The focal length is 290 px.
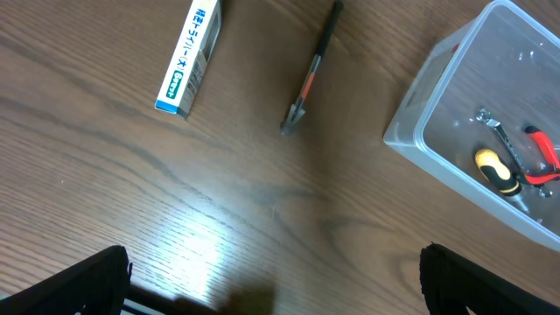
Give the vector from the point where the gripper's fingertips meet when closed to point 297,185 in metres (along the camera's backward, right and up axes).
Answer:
(-0.273, 0.021, -0.002)

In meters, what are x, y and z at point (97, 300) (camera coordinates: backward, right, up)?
(-0.079, -0.052, -0.040)

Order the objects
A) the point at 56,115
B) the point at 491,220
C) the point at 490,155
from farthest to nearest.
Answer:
the point at 491,220 > the point at 490,155 > the point at 56,115

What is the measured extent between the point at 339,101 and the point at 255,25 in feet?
0.47

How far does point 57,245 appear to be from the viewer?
331 millimetres

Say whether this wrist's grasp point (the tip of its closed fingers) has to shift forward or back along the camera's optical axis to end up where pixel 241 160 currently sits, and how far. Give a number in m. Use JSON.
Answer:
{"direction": "forward", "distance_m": 0.262}

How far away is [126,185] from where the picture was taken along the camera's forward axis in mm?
340

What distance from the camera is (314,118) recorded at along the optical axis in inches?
14.54

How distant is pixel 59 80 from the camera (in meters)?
0.33

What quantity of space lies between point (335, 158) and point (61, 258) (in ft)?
1.16

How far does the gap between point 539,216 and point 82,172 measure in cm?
62.9

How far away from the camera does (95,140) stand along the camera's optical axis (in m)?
0.33

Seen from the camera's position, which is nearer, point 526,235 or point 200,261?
point 200,261

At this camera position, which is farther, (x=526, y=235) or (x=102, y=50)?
(x=526, y=235)

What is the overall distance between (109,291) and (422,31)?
44.5cm

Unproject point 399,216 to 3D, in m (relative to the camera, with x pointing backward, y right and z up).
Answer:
(-0.389, 0.161, -0.080)

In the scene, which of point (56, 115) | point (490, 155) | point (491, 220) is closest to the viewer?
point (56, 115)

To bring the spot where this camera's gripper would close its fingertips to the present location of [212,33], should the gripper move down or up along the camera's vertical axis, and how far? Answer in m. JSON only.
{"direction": "up", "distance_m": 0.170}

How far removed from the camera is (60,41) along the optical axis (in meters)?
0.33

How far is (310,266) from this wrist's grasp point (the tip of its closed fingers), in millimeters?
301

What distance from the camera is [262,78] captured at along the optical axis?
1.177ft

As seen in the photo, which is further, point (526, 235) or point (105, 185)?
point (526, 235)

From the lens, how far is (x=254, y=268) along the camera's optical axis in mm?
364

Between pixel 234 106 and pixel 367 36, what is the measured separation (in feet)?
0.66

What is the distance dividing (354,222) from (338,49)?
230mm

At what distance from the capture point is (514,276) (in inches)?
16.43

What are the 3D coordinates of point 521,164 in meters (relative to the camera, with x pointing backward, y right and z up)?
(-0.412, 0.352, -0.010)
